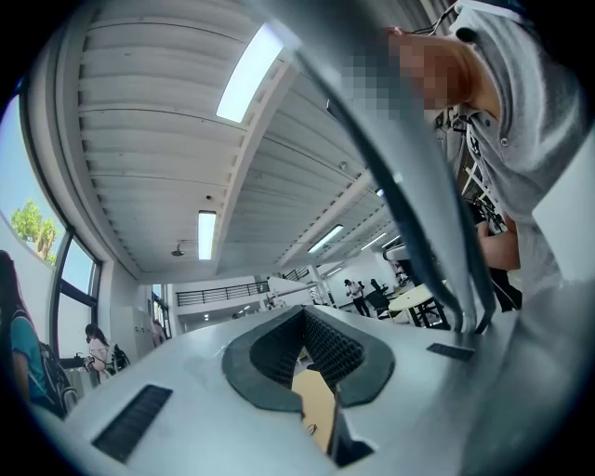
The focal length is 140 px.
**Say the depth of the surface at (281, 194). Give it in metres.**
It's 2.027 m away.

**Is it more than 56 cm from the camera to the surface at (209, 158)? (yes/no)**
Yes.

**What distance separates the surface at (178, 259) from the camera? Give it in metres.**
Estimated at 2.301 m.

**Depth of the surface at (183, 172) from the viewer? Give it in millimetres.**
Close to 1151 mm.

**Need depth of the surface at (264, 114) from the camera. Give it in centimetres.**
It's roughly 91.4 cm from the lens.

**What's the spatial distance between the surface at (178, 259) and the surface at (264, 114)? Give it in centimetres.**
About 297.6 cm.

